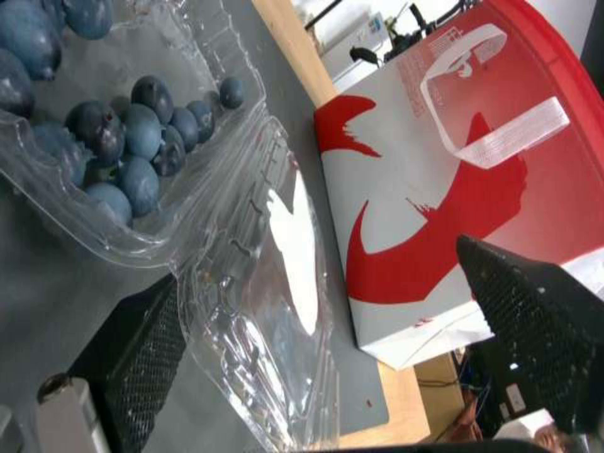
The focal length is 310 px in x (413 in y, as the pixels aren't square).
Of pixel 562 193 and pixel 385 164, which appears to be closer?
pixel 562 193

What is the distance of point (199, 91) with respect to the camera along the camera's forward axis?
230 millimetres

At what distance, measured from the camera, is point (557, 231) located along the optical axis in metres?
0.292

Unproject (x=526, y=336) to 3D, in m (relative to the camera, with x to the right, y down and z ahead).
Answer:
(0.066, 0.022, 0.089)

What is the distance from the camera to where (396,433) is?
41.1 cm

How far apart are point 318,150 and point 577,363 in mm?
418

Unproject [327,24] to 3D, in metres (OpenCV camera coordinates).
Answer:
(0.224, -1.411, 2.716)

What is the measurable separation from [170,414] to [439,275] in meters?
0.289

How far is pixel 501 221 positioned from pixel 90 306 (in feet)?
1.151

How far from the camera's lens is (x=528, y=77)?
0.325 meters

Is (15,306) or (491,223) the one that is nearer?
(15,306)

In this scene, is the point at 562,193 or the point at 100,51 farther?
the point at 562,193

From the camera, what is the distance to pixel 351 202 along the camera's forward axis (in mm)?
414

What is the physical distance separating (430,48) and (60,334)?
0.451 metres

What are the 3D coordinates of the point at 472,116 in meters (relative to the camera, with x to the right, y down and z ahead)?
(0.194, -0.102, 0.348)

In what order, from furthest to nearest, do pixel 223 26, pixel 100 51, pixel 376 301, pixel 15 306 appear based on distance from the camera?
pixel 376 301
pixel 223 26
pixel 100 51
pixel 15 306

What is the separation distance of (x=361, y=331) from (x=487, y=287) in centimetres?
26.3

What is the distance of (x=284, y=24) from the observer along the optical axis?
537mm

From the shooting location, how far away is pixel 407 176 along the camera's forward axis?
0.377 metres

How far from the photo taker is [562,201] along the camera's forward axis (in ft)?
0.966

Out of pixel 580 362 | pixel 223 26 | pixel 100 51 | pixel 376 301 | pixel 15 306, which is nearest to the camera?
pixel 580 362

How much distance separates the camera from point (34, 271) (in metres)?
0.104

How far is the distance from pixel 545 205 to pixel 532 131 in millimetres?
56
